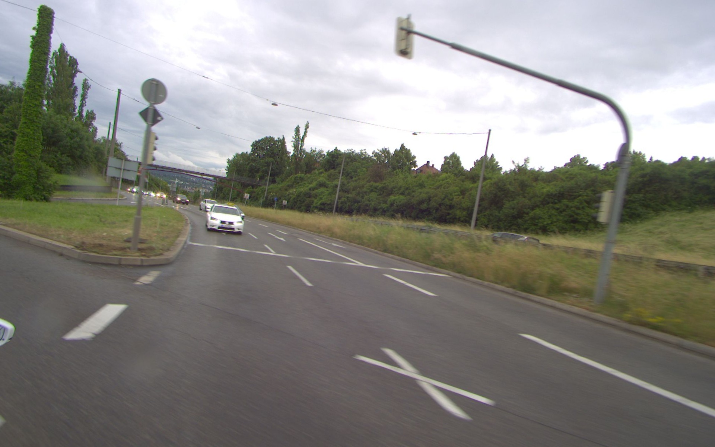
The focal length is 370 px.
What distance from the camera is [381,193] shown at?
60891mm

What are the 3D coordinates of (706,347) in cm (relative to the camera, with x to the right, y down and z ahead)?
(649, 204, 686)

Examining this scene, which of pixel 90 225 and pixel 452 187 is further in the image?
pixel 452 187

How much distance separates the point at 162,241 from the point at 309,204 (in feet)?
196

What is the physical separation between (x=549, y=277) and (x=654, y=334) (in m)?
3.93

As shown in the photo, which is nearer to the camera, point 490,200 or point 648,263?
point 648,263

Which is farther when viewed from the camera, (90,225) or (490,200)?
(490,200)

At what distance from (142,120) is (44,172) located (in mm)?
21365

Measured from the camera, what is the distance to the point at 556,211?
32.9 metres

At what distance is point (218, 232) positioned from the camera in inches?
754

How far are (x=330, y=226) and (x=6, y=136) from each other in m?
36.8

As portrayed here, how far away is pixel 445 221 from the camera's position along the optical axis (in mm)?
44995

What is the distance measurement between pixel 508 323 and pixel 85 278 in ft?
27.1

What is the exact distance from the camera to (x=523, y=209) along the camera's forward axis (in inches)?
1361

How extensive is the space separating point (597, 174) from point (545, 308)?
28408 millimetres

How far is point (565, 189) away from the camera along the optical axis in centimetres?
3380

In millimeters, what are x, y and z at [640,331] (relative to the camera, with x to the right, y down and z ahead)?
(6019, 2015, 7869)

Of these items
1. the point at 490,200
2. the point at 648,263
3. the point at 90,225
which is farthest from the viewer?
the point at 490,200

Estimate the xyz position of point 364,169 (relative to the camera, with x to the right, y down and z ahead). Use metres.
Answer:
(1.10, -13.16, 78.52)

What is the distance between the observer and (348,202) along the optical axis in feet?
201

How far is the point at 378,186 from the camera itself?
61.9 m

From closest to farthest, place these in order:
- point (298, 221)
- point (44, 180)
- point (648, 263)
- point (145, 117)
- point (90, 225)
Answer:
1. point (145, 117)
2. point (648, 263)
3. point (90, 225)
4. point (44, 180)
5. point (298, 221)

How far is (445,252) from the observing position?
16.3m
